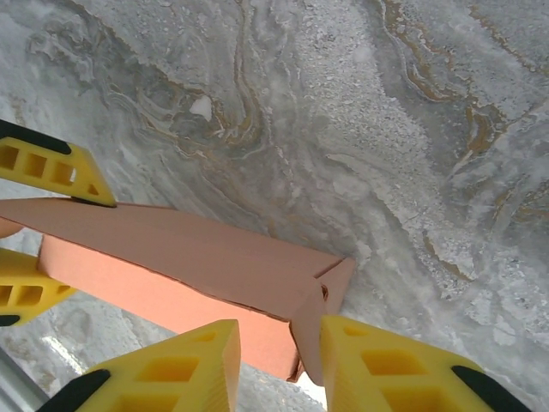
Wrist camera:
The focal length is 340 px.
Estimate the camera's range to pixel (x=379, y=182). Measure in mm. 222 mm
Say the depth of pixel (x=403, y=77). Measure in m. 0.221 m
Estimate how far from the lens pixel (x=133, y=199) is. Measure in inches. 11.2 in
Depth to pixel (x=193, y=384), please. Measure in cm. 5.9 cm
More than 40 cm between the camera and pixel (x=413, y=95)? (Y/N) N
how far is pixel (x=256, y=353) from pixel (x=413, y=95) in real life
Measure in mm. 186 mm
